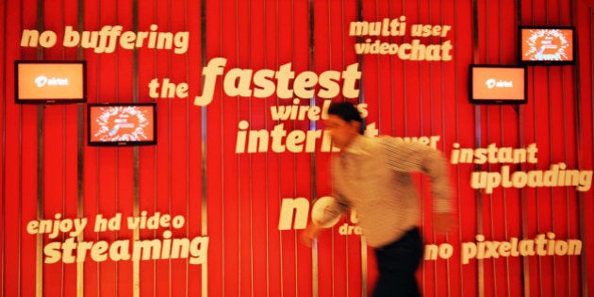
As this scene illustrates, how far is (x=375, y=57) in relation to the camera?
13.0 feet

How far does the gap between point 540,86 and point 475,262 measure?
1.73 metres

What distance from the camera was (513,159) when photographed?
13.3 feet

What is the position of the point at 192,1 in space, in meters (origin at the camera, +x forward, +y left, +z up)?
(3.86, 0.89, 1.26)

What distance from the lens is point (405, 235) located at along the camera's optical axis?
219 centimetres

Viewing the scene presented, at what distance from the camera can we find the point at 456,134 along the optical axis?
13.3ft

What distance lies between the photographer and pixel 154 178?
3785 millimetres

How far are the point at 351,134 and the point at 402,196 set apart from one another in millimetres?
399

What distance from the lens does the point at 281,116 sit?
3.86 m

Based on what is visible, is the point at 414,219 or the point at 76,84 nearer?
the point at 414,219

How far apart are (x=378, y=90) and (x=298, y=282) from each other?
5.97 ft

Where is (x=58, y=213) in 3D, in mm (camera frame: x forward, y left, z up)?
(3689, 1953, -534)

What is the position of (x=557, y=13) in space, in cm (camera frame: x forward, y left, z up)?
(420, -244, 126)

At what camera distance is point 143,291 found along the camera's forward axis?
3.79 m

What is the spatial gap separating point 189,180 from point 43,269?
1.37 meters

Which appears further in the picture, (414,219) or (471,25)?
(471,25)

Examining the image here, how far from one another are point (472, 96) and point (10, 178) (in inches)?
155

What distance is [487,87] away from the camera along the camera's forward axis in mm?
3971

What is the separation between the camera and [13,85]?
368cm

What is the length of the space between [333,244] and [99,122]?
2.20 metres

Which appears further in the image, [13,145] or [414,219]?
[13,145]
